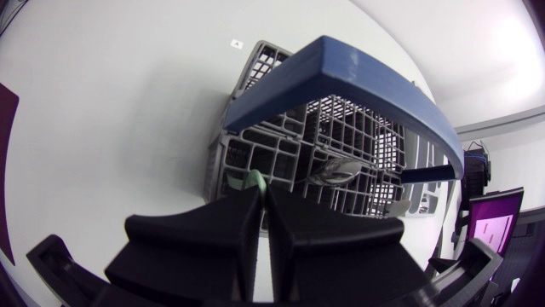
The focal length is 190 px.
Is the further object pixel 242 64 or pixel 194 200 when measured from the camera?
pixel 242 64

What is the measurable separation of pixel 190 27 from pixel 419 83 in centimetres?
76.3

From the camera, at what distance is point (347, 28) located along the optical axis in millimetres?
392

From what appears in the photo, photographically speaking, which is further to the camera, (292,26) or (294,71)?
(292,26)

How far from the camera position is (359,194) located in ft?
0.538

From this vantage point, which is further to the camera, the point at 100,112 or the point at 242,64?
the point at 242,64

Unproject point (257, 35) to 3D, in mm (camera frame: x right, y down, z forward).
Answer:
(-11, -172, 287)

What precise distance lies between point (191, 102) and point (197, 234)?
0.222 m

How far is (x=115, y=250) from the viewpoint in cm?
16.2

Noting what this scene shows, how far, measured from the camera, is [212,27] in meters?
0.260

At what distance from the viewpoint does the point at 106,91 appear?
188 millimetres

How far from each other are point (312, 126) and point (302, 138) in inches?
0.56

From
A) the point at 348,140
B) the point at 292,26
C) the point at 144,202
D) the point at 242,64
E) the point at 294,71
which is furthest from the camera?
the point at 292,26

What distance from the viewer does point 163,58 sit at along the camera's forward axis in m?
0.226

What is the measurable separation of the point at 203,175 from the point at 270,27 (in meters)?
0.266

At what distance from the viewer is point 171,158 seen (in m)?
0.214

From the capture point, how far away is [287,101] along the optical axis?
0.225ft

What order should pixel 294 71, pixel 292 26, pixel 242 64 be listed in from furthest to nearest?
pixel 292 26 → pixel 242 64 → pixel 294 71

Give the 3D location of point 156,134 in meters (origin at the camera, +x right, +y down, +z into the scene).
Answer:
(-0.133, -0.006, 0.211)

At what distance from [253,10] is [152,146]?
28.1 cm

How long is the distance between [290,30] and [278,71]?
30.4 cm

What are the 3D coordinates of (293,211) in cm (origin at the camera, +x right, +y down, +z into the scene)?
(1.0, 2.5, 6.2)

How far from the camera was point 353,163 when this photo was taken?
11.9cm
